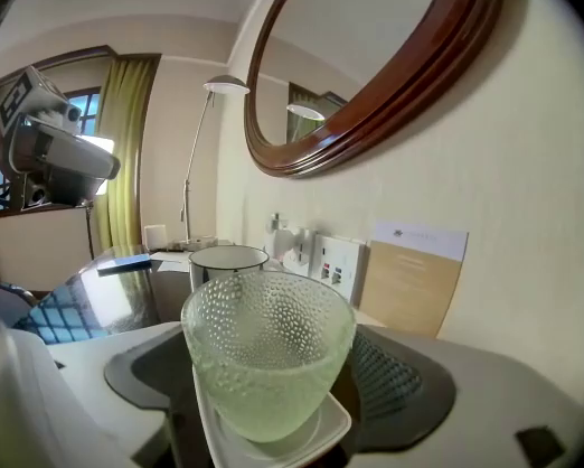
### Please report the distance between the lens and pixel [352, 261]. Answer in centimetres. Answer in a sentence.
The depth is 22 centimetres.

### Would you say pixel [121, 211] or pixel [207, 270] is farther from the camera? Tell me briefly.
Pixel [121, 211], by depth.

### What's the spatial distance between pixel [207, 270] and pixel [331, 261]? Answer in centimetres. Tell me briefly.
~18 centimetres

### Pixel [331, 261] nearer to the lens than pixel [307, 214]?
Yes.

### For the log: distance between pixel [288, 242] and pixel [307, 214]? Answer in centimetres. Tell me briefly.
Just about 6 centimetres.

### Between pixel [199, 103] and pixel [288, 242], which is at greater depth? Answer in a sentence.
Pixel [199, 103] lies farther out.

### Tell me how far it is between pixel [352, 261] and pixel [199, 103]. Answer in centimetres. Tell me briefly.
161 centimetres

